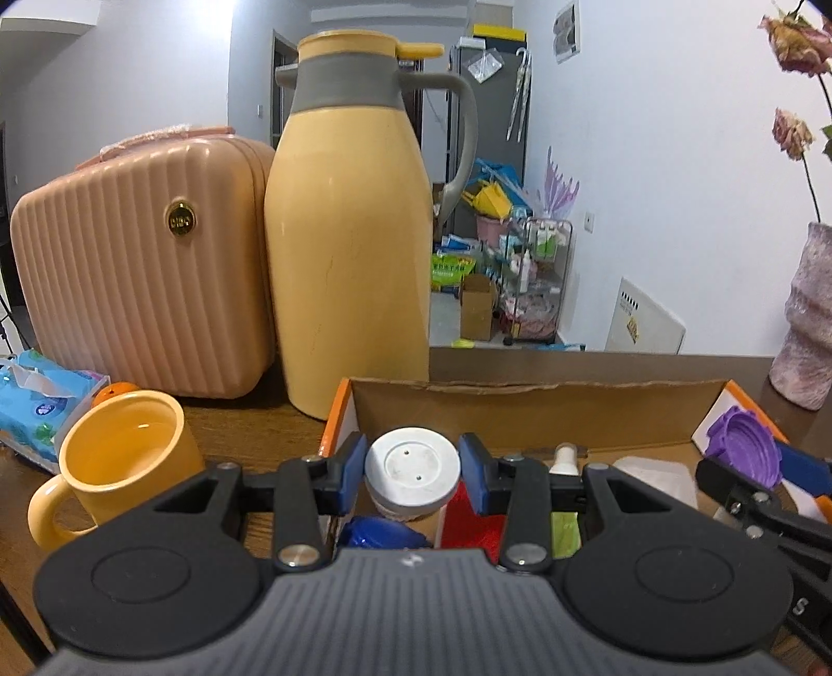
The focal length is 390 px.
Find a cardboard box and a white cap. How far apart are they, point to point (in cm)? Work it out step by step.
Cardboard box: at (478, 291), depth: about 201.6 cm
White cap: at (411, 466), depth: about 14.0 cm
Gap in the image plane: about 47.5 cm
Depth gap = 201.6 - 14.0 = 187.6 cm
Distance = sqrt(gap in the image plane^2 + depth gap^2) = sqrt(47.5^2 + 187.6^2) = 193.5 cm
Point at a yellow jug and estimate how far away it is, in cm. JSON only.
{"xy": [348, 193], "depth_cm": 25.1}
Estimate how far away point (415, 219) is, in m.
0.283
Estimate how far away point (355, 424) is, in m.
0.268
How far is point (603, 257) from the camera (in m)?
1.452
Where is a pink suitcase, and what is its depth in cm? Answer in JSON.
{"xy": [140, 254], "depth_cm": 25.4}
